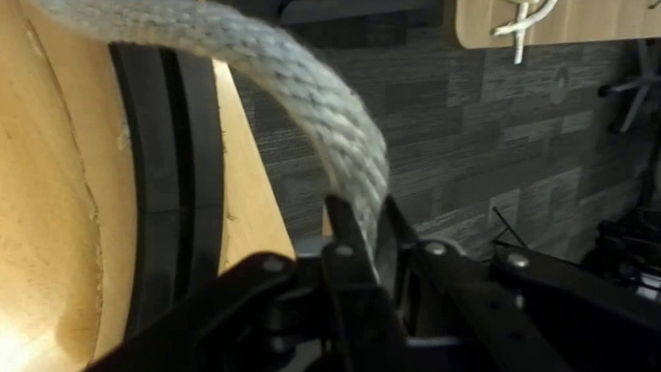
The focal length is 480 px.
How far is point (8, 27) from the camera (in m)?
0.328
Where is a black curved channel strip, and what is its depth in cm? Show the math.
Location: (166, 78)
Edge pixels: (136, 190), (223, 185)
Span in pixels = √((223 − 136)² + (190 − 185)²) = 87 px
True span ≈ 6.5 cm
Depth = focal length × true span ÷ span in pixels = 480 × 6.5 ÷ 87 = 35.9 cm
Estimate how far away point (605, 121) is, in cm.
294.6
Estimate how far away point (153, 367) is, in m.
0.086
